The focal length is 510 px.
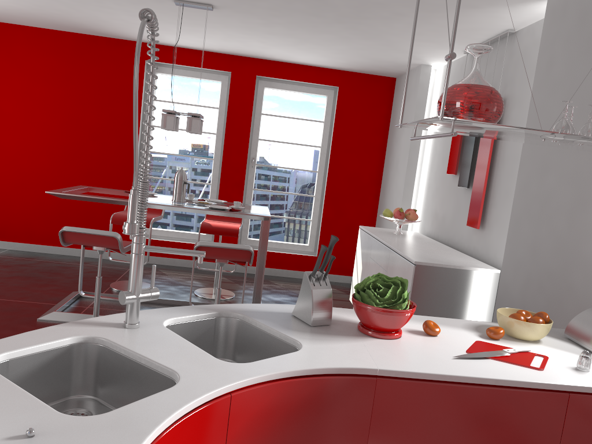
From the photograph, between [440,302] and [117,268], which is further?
[117,268]

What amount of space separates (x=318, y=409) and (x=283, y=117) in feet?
17.0

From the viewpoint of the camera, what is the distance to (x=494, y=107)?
162cm

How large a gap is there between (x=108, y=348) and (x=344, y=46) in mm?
4182

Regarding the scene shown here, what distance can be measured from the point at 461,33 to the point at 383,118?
7.50ft

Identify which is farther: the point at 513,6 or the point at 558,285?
the point at 513,6

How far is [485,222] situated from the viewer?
3.97 metres

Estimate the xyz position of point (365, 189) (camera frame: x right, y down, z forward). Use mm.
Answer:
(862, -400, 6395)

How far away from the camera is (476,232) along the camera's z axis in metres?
4.10

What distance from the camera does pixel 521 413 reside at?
5.08 ft

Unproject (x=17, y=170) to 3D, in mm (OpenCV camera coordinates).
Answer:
(-3275, -601, 6019)

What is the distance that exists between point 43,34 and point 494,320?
563 cm

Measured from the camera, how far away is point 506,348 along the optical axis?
181cm

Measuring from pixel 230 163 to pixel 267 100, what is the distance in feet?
2.94

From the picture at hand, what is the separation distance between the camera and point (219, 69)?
19.9 ft

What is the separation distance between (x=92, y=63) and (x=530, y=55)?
469 cm

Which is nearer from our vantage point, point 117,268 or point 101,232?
point 101,232

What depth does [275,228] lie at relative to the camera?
649cm

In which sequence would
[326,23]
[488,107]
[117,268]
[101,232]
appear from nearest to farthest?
[488,107] → [101,232] → [326,23] → [117,268]

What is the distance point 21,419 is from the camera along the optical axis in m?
1.01

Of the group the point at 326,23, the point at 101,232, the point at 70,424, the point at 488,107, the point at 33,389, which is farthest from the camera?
the point at 326,23

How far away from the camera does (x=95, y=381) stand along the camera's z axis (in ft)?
4.87

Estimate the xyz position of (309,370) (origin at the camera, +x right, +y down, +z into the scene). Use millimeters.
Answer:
(36, 417, 1435)
